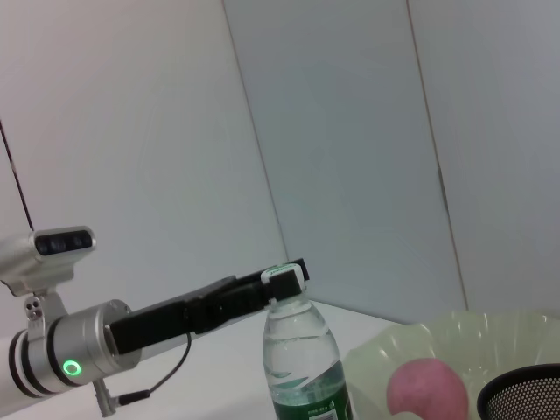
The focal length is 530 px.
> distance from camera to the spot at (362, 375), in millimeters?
Estimated at 494 millimeters.
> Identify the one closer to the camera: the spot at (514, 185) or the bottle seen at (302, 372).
the bottle seen at (302, 372)
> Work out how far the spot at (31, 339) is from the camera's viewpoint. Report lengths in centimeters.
40.6 centimeters or so.
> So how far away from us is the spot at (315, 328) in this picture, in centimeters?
Looks like 40.0 centimeters.
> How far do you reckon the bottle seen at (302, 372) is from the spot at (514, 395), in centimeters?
Around 14.3 centimeters, point to point.
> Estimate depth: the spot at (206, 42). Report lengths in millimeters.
Looks like 885 millimeters.
